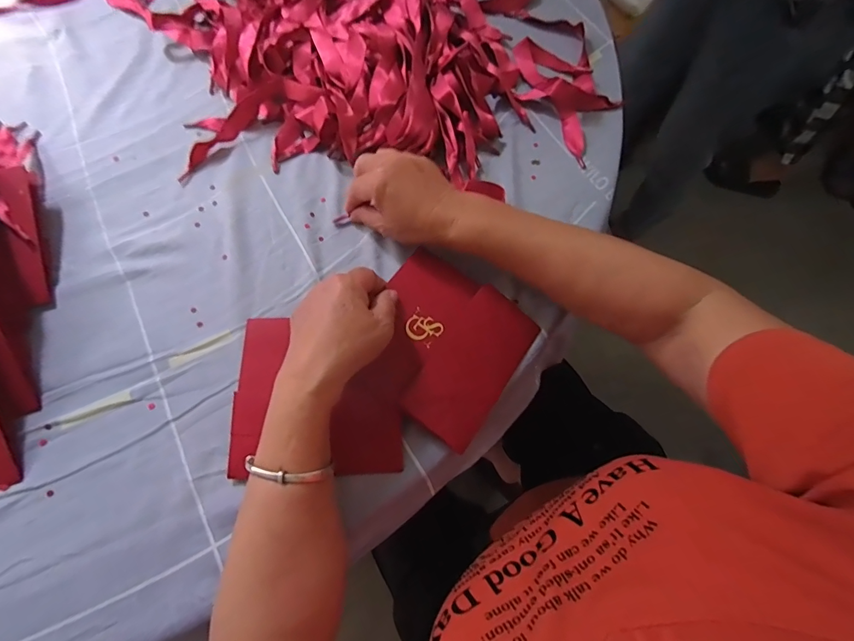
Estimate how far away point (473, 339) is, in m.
0.377
